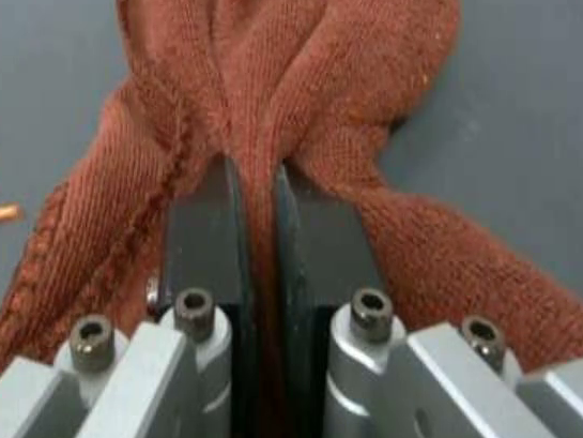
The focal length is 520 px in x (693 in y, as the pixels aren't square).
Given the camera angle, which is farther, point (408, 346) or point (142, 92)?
point (142, 92)

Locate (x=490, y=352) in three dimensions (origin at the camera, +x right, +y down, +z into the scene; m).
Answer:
(0.030, 0.015, 0.087)

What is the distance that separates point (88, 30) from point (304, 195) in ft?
0.395

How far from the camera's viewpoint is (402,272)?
126mm

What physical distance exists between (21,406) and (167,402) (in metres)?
0.021

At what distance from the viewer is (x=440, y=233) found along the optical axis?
0.128m

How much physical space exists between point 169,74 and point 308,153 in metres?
0.042

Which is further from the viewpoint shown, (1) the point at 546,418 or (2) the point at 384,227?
(2) the point at 384,227

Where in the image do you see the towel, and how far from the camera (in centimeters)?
[292, 38], 14.7 centimeters

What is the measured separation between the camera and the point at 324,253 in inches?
4.04

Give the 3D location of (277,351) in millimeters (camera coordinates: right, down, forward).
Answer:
(-4, 22, 116)

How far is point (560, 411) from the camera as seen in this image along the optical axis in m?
0.080

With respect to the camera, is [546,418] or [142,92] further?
[142,92]

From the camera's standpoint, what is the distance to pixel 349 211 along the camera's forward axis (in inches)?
4.44

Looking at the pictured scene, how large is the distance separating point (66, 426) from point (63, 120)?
10.9cm

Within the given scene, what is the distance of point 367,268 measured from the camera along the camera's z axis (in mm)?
100

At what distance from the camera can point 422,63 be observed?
15.8 cm

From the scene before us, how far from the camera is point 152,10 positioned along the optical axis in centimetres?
15.0
